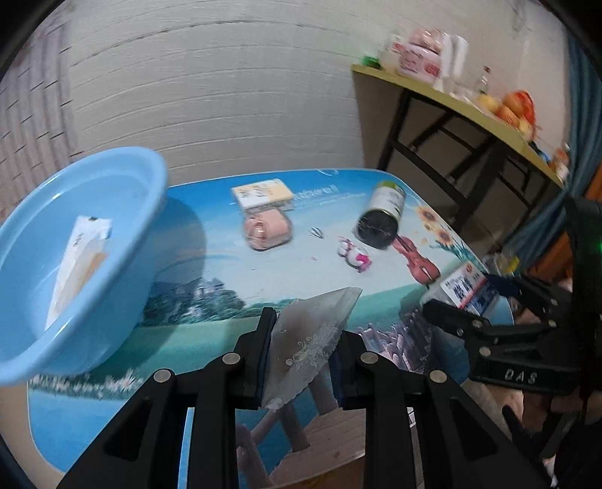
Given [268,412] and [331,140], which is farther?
[331,140]

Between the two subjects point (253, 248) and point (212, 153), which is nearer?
point (253, 248)

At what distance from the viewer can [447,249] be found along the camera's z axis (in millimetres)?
275

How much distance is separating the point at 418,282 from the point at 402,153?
611 millimetres

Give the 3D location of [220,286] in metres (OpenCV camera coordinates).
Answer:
(-0.071, 0.028, 0.195)

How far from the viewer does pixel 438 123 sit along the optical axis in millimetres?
575

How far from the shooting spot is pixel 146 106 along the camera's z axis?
456 mm

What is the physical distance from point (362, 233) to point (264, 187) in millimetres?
128

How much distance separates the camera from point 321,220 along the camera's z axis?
0.276 metres

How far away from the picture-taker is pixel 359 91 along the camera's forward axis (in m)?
0.635

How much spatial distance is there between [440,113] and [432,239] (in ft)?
2.297

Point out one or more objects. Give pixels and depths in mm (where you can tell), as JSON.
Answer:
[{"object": "clear plastic packet", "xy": [312, 335]}, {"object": "blue basin", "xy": [124, 241], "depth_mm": 91}, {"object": "flat packet", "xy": [75, 263]}]

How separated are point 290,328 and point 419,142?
76.5cm

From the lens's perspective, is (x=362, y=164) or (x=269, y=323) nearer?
(x=269, y=323)

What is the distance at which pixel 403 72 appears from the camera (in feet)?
1.297

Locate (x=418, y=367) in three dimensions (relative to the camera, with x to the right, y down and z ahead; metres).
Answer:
(0.101, 0.095, 0.161)

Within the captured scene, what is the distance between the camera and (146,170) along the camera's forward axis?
0.524 ft

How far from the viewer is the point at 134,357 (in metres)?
0.136
